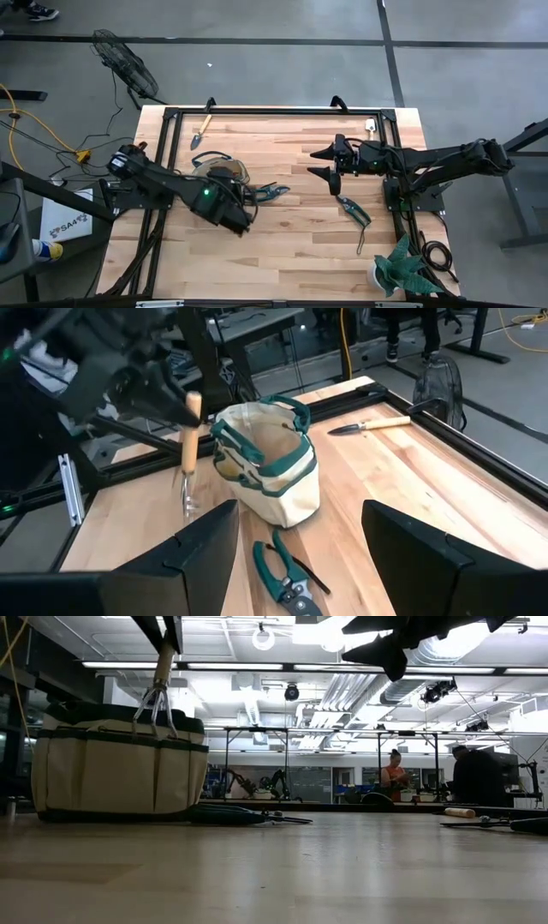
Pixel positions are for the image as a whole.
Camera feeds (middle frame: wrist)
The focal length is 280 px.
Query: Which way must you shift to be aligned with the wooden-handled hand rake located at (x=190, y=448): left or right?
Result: left
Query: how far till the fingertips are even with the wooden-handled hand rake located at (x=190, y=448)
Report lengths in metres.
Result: 0.210 metres
